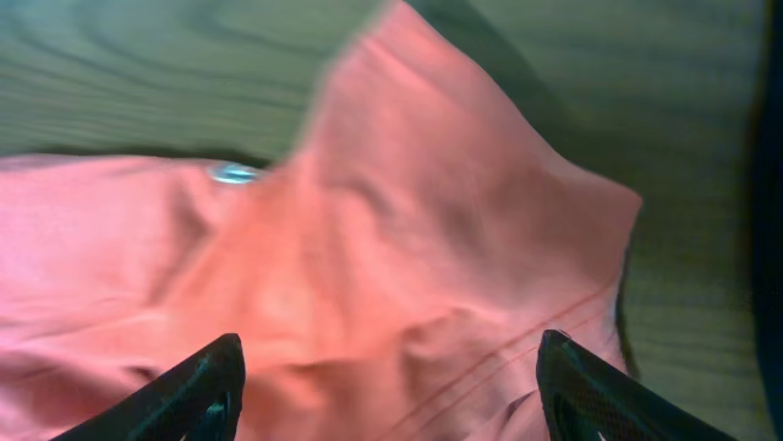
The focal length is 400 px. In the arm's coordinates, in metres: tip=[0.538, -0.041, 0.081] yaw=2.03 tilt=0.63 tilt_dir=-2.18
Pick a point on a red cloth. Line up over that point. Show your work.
Red cloth: pixel (389, 263)
Spot straight below the gripper: (447, 322)
Error right in the picture ≈ -0.022 m
Error up in the picture ≈ 0.024 m
Picture right, in the arm's axes = (cos(yaw), sin(yaw)) = (cos(2.03), sin(2.03)) = (-0.443, 0.896)
Picture up, in the arm's axes = (-sin(yaw), cos(yaw)) = (-0.896, -0.443)
Move = error right × picture right + error up × picture up = -0.022 × (-0.443, 0.896) + 0.024 × (-0.896, -0.443) = (-0.012, -0.030) m
New position = tip + move = (0.538, -0.041) + (-0.012, -0.030) = (0.526, -0.071) m
Length of the move = √((-0.012)² + (-0.030)²) = 0.032 m
Lined up before moving (within 0.02 m)? 0.032 ≥ 0.02, so no
